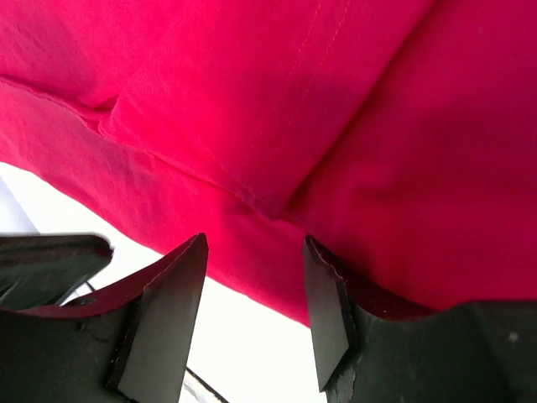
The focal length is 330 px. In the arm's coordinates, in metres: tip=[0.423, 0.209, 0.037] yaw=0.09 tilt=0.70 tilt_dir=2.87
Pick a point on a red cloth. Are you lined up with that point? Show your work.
Red cloth: pixel (364, 125)
Where the gripper would land if lowered vertically: (271, 229)
Error right in the picture: about 0.036 m
Error up in the picture: about 0.062 m
Picture right, in the arm's axes = (cos(yaw), sin(yaw)) = (cos(0.09), sin(0.09)) = (0.996, 0.090)
Picture up, in the arm's axes = (-sin(yaw), cos(yaw)) = (-0.090, 0.996)
Move = error right * picture right + error up * picture up = 0.036 * (0.996, 0.090) + 0.062 * (-0.090, 0.996) = (0.030, 0.065) m
Target = tip + move = (0.423, 0.209) + (0.030, 0.065) = (0.453, 0.274) m
Distance to move = sqrt(0.030^2 + 0.065^2) = 0.072 m
Lined up (within 0.02 m)? 0.072 >= 0.02, so no
